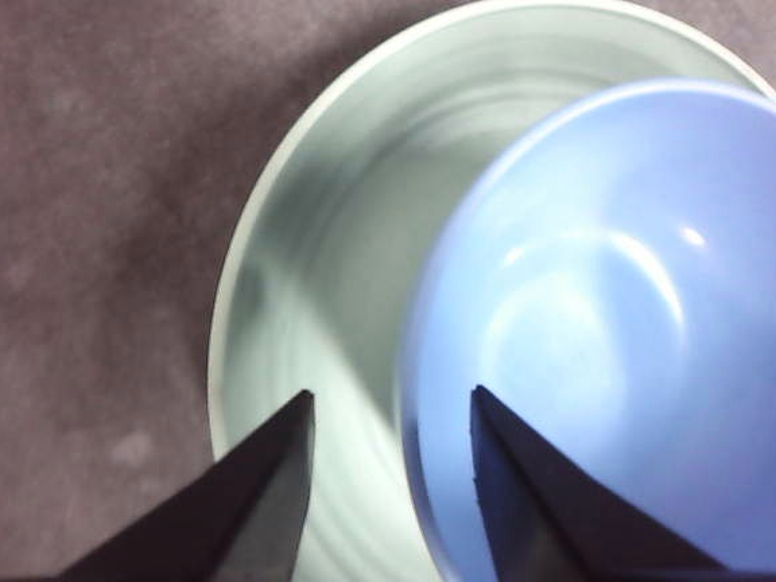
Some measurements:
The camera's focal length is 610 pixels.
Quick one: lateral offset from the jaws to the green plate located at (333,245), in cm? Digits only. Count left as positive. 2
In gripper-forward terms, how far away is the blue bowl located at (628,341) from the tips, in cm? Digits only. 6
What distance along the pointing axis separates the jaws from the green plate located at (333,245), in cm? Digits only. 5
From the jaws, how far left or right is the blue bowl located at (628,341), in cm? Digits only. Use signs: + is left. -7
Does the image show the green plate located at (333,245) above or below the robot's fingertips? above
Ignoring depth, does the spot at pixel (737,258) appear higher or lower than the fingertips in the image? higher
